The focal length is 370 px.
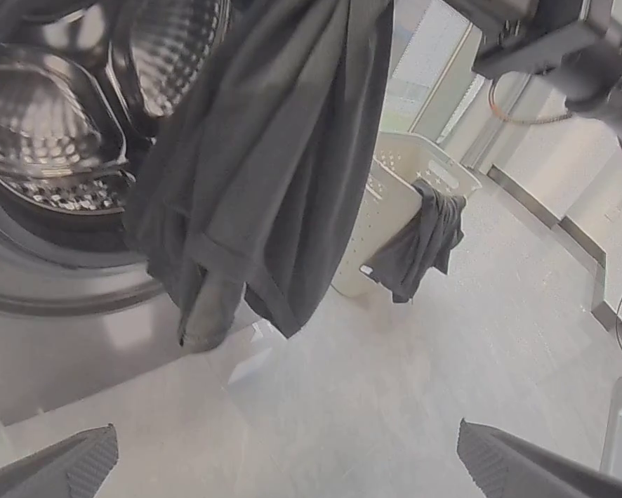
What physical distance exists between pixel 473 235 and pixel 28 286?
5.455ft

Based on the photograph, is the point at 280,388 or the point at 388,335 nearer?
the point at 280,388

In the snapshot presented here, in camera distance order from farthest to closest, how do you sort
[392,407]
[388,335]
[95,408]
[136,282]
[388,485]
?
[388,335]
[392,407]
[388,485]
[95,408]
[136,282]

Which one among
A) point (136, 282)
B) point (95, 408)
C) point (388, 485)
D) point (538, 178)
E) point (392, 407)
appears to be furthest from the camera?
point (538, 178)

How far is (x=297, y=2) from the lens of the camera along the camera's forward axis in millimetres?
162

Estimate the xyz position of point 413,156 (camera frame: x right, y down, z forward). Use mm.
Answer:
(311, -279, 1071)

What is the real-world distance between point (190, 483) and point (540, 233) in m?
2.355

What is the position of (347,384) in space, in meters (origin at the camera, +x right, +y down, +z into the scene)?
(0.080, 0.290, 0.753)

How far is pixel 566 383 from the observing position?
3.618 feet

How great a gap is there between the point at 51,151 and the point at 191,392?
1.550 feet

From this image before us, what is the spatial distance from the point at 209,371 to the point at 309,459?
24.4 cm

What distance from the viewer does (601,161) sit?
1909 mm

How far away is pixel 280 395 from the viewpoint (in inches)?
26.42

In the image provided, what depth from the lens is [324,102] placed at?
7.05 inches

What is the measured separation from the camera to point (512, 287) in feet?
4.627

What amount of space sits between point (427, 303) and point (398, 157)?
446 millimetres

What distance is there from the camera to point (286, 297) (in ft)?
0.822

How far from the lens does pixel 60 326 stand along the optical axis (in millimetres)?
344

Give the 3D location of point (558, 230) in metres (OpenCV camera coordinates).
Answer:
(1.806, -0.135, 2.381)

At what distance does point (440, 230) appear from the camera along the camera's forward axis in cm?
75.5

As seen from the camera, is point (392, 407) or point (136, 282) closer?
point (136, 282)

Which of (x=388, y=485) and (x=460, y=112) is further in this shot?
(x=460, y=112)

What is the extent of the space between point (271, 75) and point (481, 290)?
4.283 feet
